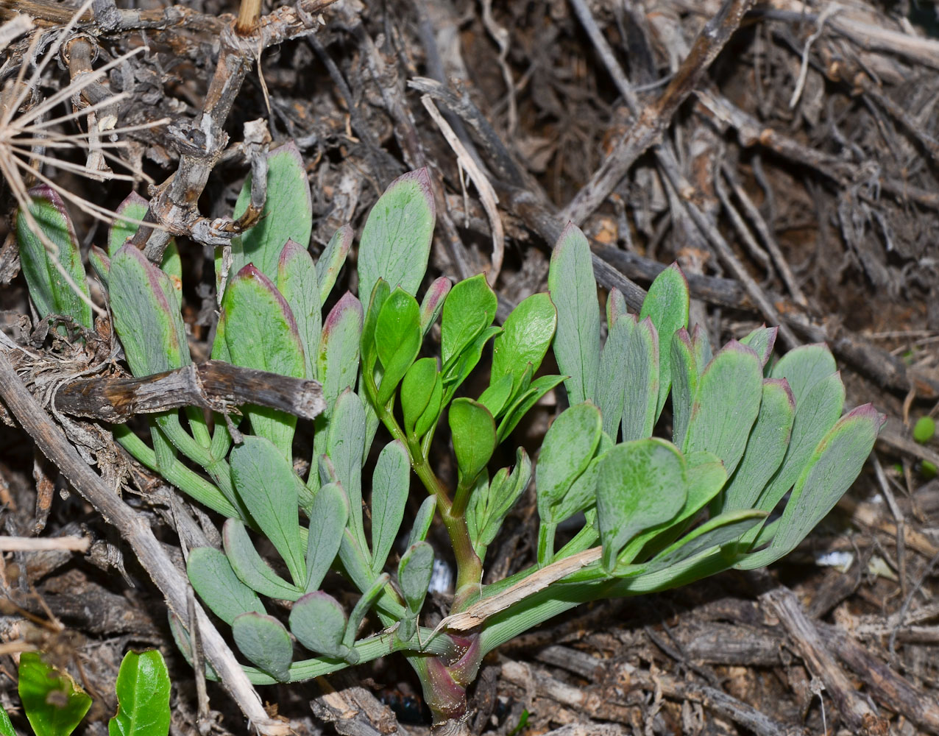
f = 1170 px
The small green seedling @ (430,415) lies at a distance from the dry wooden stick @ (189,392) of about five centimetres.
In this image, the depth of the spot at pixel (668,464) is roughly twenty-one centimetres.
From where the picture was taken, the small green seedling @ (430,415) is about twenty-four centimetres away.
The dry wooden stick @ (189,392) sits twenty-two centimetres from the camera.
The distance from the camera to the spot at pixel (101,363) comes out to twenty-five centimetres.
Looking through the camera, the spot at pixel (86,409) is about twenty-four centimetres away.
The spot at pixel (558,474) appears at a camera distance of twenty-three centimetres.
